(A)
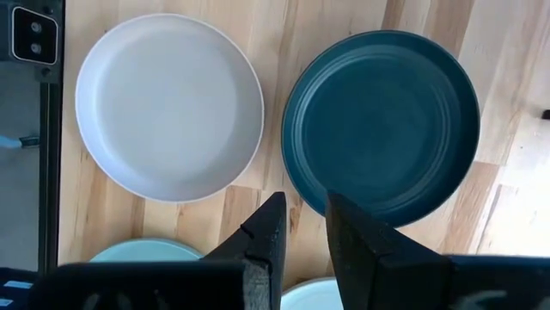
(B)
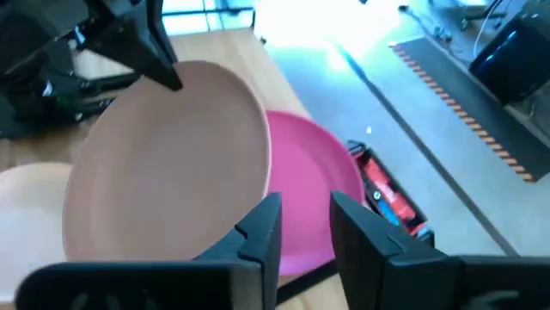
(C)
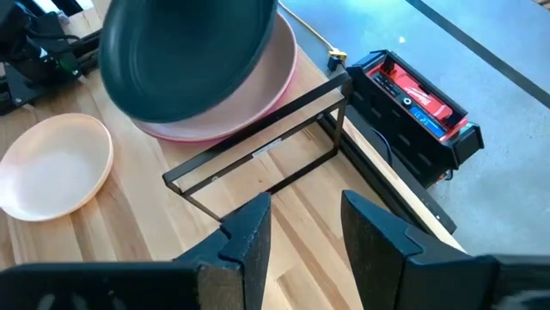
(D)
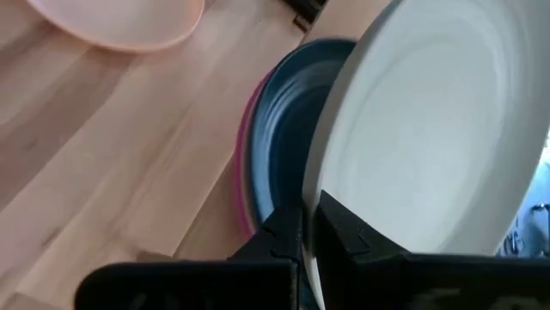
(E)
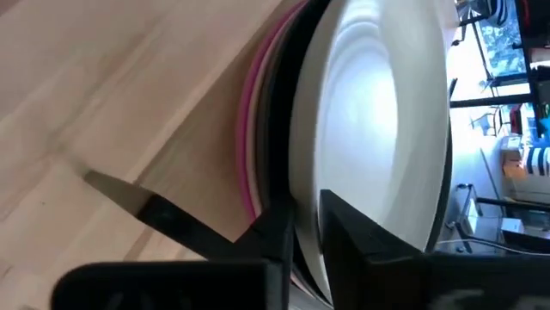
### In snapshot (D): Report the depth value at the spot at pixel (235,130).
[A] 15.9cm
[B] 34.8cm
[B] 34.8cm

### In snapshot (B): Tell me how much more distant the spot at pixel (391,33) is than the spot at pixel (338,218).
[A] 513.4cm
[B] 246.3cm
[B] 246.3cm

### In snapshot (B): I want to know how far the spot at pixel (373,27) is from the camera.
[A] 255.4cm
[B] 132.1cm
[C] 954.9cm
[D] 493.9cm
[A] 255.4cm

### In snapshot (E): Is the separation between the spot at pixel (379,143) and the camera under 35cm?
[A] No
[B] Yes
[B] Yes

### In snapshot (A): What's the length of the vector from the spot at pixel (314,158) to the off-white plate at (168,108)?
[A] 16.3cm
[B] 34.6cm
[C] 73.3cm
[A] 16.3cm

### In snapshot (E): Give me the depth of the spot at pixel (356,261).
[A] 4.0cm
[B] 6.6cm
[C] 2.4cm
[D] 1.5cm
[B] 6.6cm

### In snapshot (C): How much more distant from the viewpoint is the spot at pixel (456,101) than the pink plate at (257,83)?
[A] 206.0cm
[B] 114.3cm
[B] 114.3cm

